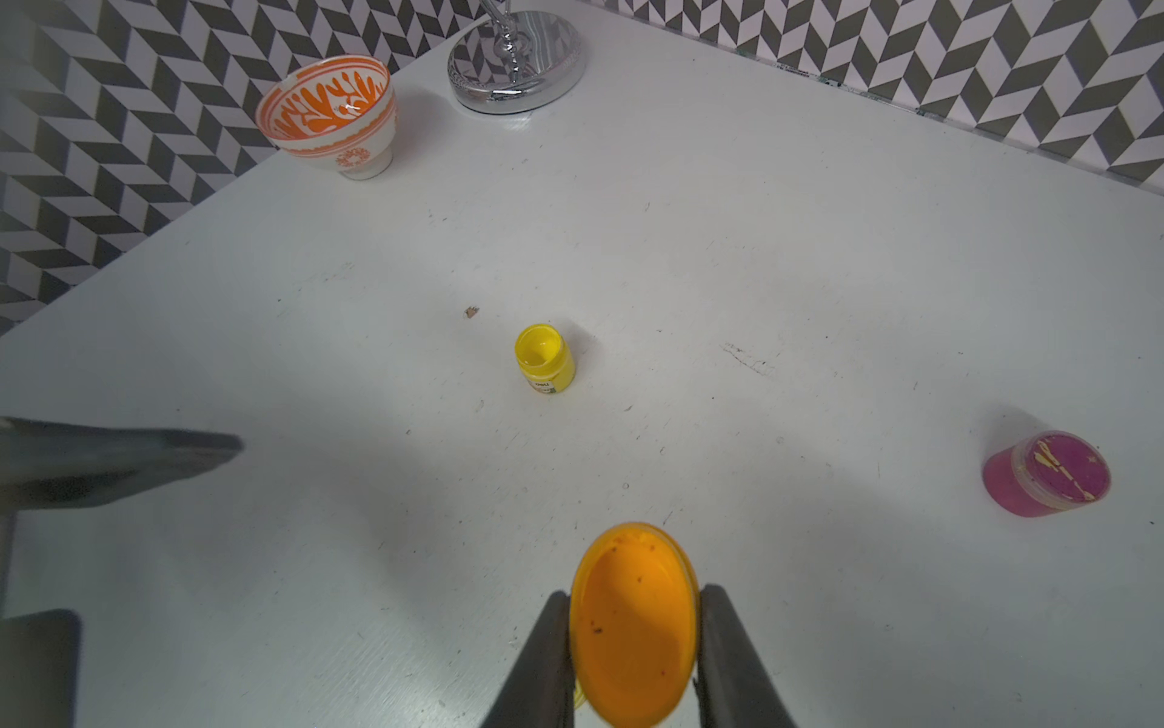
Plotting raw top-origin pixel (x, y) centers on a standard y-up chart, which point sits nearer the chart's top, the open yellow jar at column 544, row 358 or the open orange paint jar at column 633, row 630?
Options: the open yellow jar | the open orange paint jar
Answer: the open orange paint jar
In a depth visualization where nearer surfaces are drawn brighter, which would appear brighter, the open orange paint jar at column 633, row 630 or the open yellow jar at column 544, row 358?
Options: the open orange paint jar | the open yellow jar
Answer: the open orange paint jar
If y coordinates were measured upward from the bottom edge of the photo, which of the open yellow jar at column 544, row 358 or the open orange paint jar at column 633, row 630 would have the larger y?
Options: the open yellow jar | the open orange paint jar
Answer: the open yellow jar
